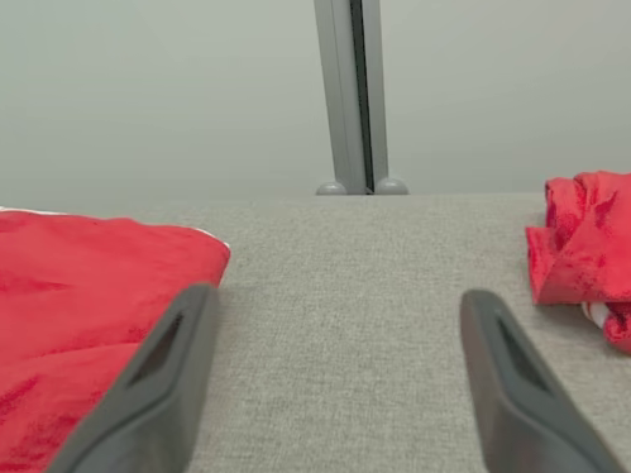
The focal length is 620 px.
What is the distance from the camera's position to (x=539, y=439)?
7.4cm

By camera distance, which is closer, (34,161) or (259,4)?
(259,4)

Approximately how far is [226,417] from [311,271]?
110 mm

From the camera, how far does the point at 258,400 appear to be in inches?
9.78

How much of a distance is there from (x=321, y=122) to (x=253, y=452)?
518mm

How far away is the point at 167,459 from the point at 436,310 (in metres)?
0.219

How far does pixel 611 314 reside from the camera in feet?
0.817

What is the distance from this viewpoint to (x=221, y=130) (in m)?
0.729

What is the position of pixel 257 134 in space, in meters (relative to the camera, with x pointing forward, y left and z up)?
(0.723, 0.066, 0.118)

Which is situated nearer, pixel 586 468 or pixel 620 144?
pixel 586 468

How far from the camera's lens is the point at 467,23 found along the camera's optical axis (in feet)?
2.049

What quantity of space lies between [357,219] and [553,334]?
0.524 feet

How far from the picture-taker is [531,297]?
0.288 metres

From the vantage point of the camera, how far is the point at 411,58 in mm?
652

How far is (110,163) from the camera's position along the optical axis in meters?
0.783

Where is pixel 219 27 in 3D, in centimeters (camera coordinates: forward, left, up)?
(67.1, 10.0, 22.1)

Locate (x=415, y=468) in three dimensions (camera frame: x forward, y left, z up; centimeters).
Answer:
(21.0, -3.5, -8.0)

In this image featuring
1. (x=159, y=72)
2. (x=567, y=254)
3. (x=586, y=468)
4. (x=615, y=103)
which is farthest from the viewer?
(x=159, y=72)

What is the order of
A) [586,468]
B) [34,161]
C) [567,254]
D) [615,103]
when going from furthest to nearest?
[34,161] → [615,103] → [567,254] → [586,468]

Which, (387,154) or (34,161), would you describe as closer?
(387,154)

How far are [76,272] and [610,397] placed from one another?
0.721ft

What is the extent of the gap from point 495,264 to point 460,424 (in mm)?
118

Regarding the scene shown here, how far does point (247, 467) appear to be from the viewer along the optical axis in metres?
0.221
